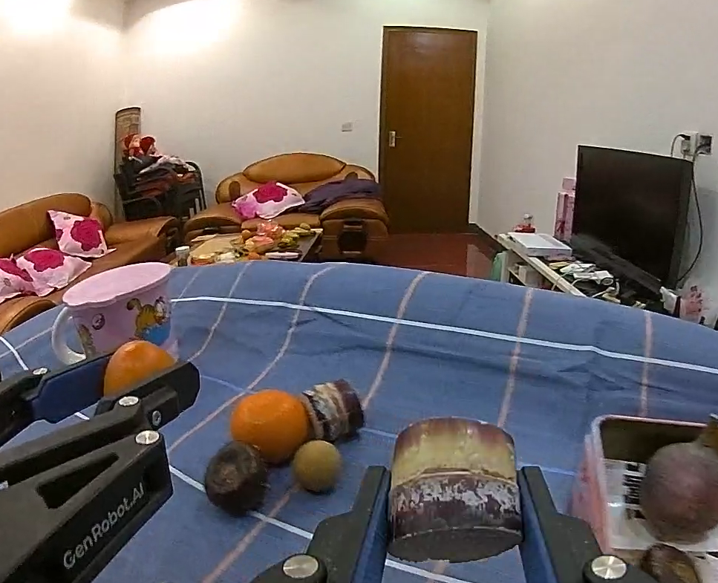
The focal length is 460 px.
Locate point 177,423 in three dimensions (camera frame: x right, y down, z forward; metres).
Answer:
(-0.128, 0.084, 0.287)

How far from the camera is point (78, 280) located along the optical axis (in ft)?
7.189

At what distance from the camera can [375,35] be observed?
3.882 metres

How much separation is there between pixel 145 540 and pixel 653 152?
1.981 metres

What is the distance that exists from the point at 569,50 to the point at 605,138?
76.5cm

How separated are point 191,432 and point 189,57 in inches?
182.22

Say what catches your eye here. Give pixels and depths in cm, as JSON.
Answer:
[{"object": "large purple fruit", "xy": [687, 494], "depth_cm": 14.7}, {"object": "small tan fruit", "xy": [318, 465], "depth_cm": 22.3}, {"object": "dark round fruit", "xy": [235, 478], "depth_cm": 21.0}]

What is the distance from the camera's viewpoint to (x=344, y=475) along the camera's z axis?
0.782ft

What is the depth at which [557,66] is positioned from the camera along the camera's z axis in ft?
7.883

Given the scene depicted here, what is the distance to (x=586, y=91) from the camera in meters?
2.064

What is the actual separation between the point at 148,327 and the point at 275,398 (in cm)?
15.6

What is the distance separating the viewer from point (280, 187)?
3.572 meters

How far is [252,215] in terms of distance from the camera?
11.091ft

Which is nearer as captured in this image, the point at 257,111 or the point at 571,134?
the point at 571,134

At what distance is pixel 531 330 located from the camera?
0.294m

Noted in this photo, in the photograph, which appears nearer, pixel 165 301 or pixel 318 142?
pixel 165 301

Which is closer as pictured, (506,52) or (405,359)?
(405,359)

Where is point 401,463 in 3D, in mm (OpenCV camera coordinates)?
(9, 40, 102)
